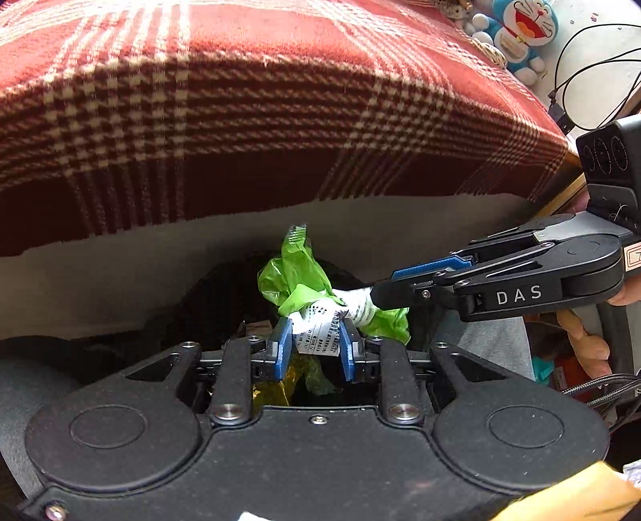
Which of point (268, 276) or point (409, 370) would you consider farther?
point (268, 276)

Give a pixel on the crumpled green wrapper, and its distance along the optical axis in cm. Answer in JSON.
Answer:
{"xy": [299, 276], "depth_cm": 18.3}

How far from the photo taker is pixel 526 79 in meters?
0.497

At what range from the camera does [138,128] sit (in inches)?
5.36

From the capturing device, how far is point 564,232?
0.460ft

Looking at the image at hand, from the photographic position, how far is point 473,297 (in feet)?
0.409

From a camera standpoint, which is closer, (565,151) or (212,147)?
(212,147)

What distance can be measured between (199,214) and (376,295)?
0.499 ft

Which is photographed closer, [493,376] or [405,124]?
[493,376]

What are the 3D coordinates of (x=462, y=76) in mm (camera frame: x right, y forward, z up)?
(145, 237, 177)

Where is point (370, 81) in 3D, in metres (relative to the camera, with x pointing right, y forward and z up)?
(0.035, 0.174, 0.113)

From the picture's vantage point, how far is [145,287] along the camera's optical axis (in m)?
0.376

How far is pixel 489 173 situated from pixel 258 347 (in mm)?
363

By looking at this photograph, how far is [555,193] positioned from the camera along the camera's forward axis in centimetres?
46.2

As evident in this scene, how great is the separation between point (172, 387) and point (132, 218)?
0.590 ft

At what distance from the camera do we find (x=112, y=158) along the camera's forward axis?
5.63 inches

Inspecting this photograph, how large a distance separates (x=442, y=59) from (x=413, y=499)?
345 mm

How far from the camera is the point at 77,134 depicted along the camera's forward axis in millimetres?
115

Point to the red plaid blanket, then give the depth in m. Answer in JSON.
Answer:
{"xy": [281, 99], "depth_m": 0.163}
